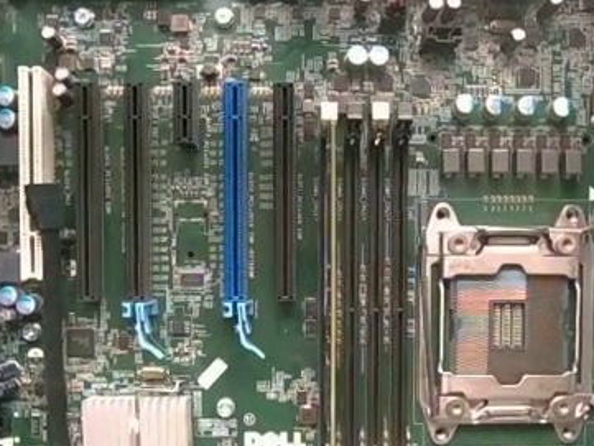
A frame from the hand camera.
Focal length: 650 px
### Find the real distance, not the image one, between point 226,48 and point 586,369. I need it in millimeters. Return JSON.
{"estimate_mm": 206}

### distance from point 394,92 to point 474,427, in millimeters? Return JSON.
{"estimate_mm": 147}

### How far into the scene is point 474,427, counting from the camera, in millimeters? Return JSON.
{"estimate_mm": 270}

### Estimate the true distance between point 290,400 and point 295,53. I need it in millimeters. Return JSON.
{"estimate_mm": 147}

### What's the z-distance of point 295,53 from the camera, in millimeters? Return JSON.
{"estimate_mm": 283}

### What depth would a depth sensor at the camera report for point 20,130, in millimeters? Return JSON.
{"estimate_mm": 265}

